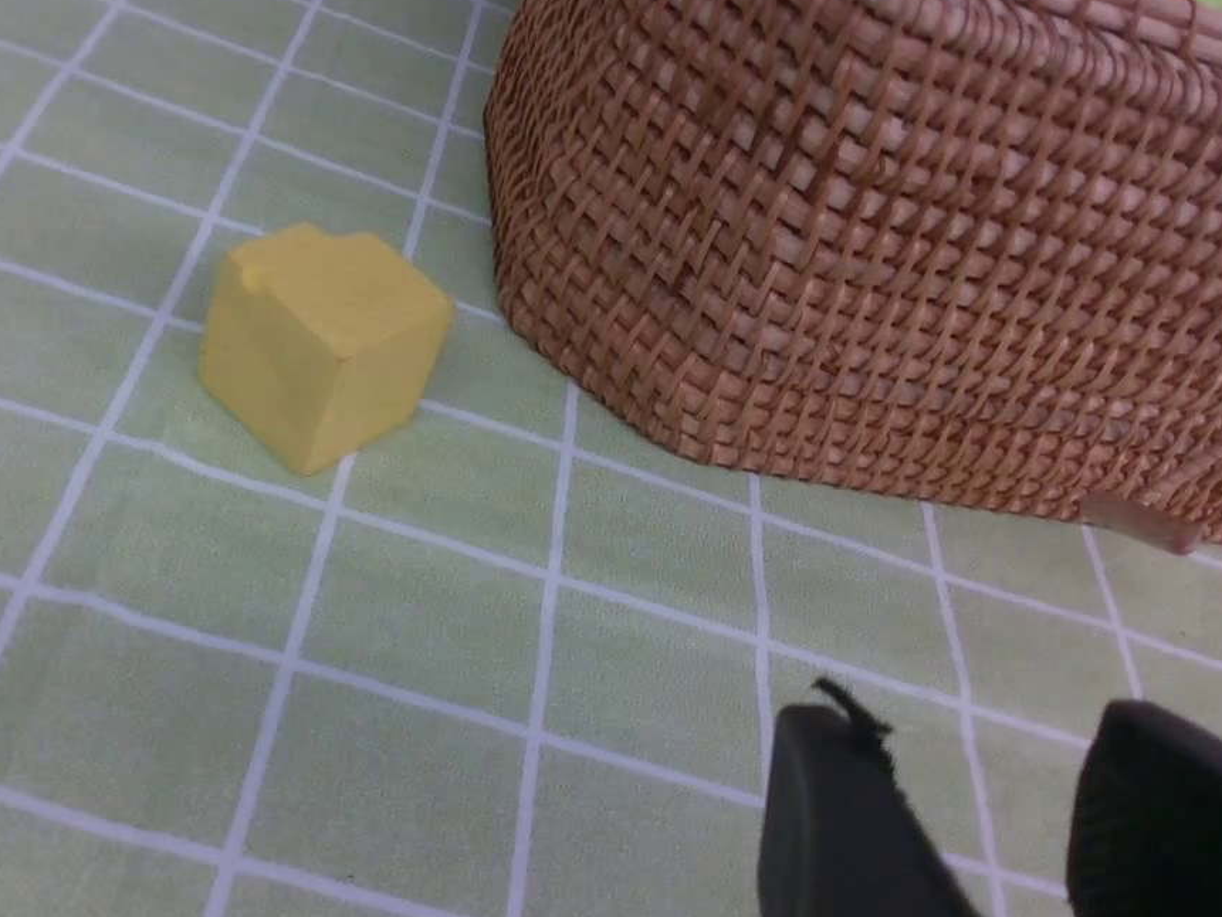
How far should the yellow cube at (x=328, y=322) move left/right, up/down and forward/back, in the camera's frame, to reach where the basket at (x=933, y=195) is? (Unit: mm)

119 millimetres right; 26 millimetres up; 10 millimetres forward

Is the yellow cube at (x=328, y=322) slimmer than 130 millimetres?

yes

